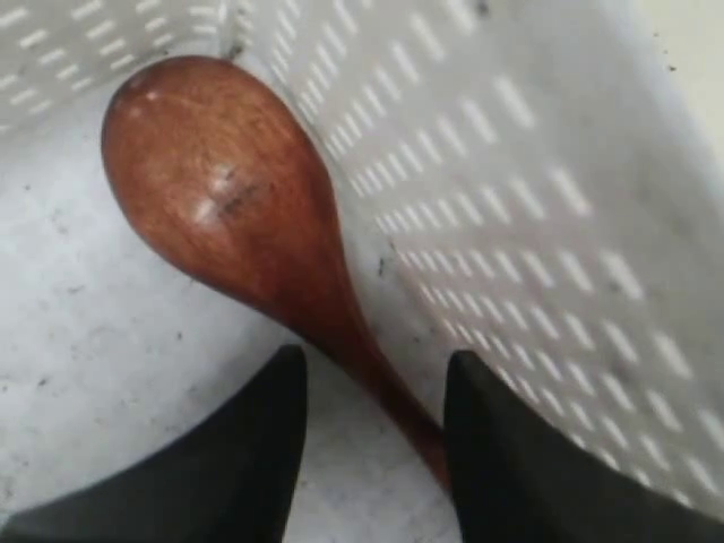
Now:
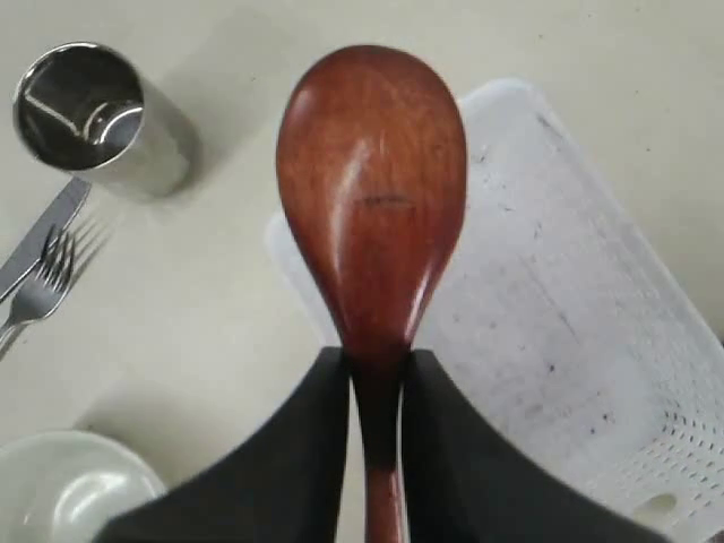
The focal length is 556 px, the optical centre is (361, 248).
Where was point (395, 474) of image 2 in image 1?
moved
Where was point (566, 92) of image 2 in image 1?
out of view
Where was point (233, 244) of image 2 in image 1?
out of view
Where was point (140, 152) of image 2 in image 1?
out of view
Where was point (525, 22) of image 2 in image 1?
out of view
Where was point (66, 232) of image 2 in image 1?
out of view
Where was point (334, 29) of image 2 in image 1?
out of view
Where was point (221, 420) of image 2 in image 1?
out of view
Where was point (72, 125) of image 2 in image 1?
out of view
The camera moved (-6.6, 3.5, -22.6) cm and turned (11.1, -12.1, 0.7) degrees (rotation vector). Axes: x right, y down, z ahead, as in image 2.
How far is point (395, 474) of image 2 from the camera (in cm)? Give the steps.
Match in image 1: it moved, so can't triangulate
Depth: about 11.9 cm
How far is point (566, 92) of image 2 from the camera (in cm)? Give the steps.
Match in image 1: out of view, so can't triangulate
Depth: about 35.1 cm
